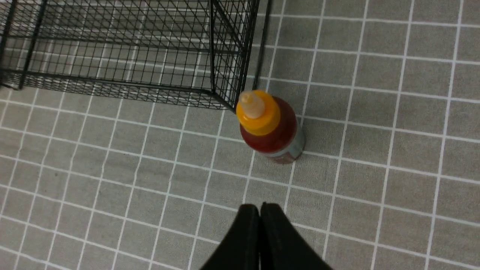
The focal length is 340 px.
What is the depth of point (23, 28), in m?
0.501
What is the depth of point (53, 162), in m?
0.451
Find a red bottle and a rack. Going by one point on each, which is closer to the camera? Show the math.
Red bottle: at (270, 129), depth ≈ 26.1 cm
Rack: at (159, 51), depth ≈ 44.0 cm
Comparison: 26.1 < 44.0
Answer: red bottle
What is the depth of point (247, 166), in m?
0.390
